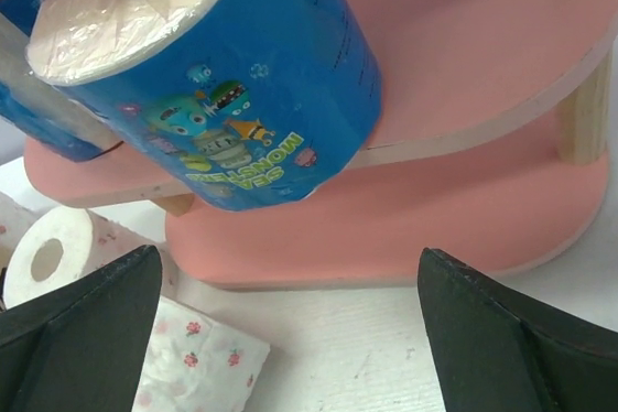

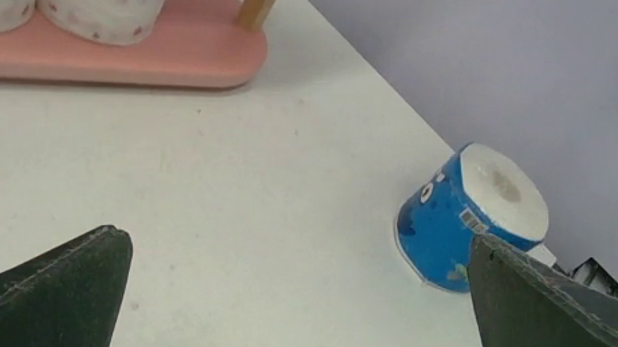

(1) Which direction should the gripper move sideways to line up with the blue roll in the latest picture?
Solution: right
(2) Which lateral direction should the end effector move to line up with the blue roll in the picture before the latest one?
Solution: left
